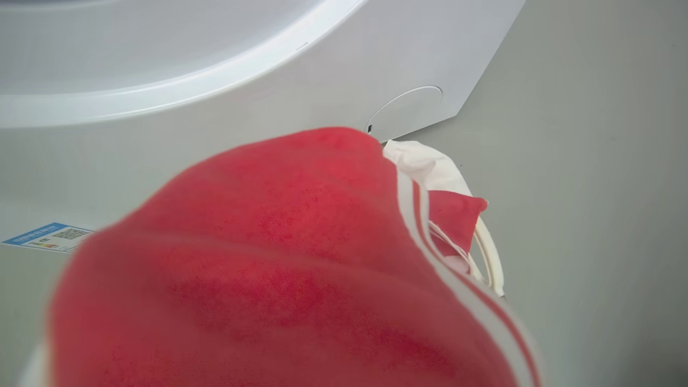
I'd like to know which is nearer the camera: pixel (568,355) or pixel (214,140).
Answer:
Pixel (214,140) is nearer.
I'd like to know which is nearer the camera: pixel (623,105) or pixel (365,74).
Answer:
Pixel (365,74) is nearer.
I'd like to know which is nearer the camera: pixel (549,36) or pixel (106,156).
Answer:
Pixel (106,156) is nearer.
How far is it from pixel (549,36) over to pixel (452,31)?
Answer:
Straight line: 46.5cm.
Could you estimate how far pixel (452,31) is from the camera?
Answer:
Approximately 24.7cm.
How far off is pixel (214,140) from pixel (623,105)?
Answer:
Best guess: 67.7cm.
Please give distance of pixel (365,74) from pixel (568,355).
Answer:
43.2cm
